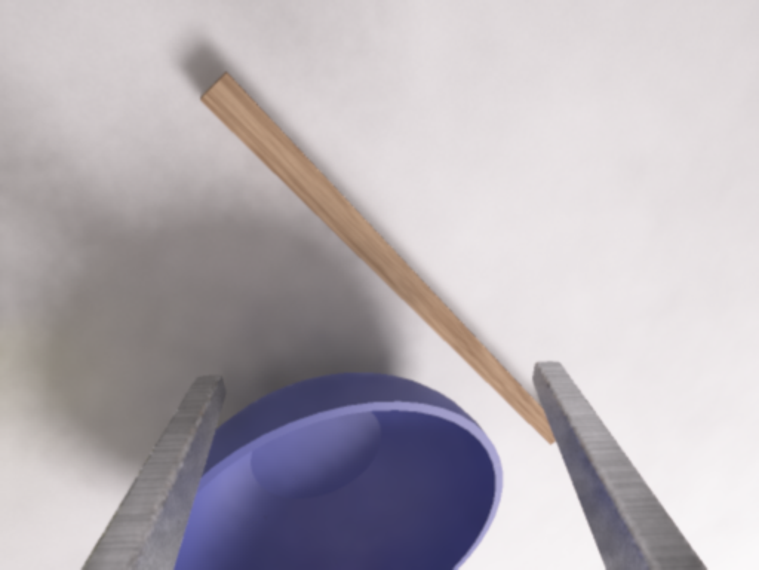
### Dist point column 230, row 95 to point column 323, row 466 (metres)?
0.13 m.

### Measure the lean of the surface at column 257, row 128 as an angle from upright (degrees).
90 degrees.

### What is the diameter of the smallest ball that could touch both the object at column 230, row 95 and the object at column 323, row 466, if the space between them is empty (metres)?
0.02 m.

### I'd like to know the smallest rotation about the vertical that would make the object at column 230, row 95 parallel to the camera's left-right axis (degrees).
51 degrees.

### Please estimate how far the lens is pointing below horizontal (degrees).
56 degrees.

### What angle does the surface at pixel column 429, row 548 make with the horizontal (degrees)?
74 degrees.

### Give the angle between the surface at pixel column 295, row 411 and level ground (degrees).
88 degrees.

